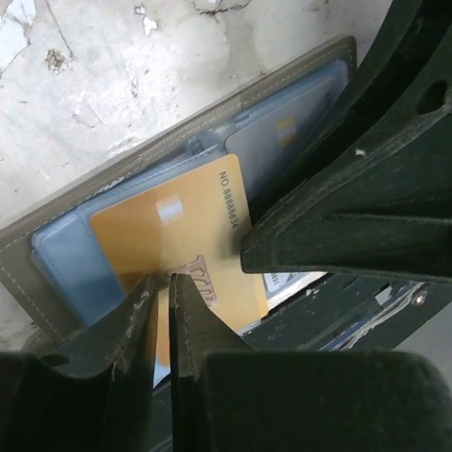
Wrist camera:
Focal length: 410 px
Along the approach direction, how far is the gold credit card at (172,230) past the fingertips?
Around 1.2 centimetres.
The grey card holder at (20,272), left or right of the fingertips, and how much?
4.7 centimetres left.
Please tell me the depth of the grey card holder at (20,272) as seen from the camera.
Around 13.3 centimetres.
